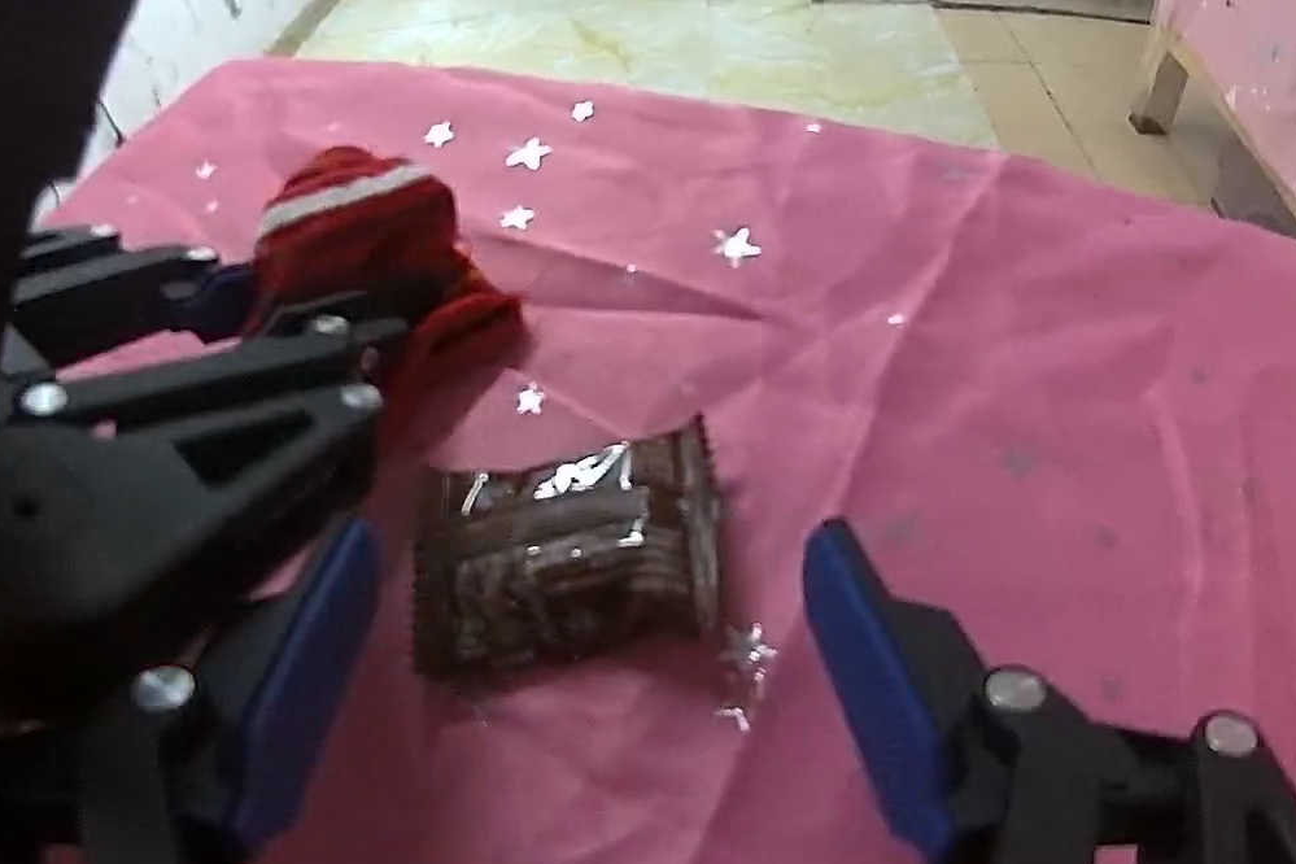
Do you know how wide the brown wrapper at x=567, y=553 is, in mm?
About 40 mm.
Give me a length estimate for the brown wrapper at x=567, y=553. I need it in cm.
My estimate is 6.1 cm.
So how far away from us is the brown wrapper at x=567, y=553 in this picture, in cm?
14.1 cm.
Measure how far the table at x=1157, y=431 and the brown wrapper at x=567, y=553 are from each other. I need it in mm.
Around 139 mm.
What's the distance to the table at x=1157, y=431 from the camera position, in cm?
Looks like 15.2 cm.
